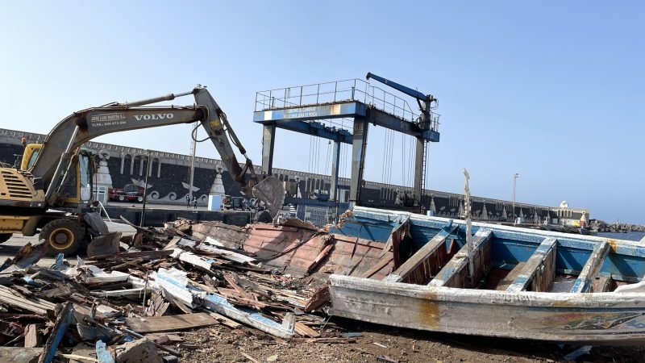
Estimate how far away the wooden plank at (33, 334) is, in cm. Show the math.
Endpoints: (32, 324), (32, 347)
Real size ≈ 25.0 cm
Size in pixels = 347 − 324 = 23 px
Focal length ≈ 450 px
Depth = focal length × real size / size in pixels = 450 × 25.0 / 23 = 489.1 cm
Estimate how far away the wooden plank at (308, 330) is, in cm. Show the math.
Endpoints: (294, 326), (320, 335)
Real size ≈ 37.5 cm
Size in pixels = √((320 − 294)² + (335 − 326)²) = 28 px
Depth = focal length × real size / size in pixels = 450 × 37.5 / 28 = 602.7 cm
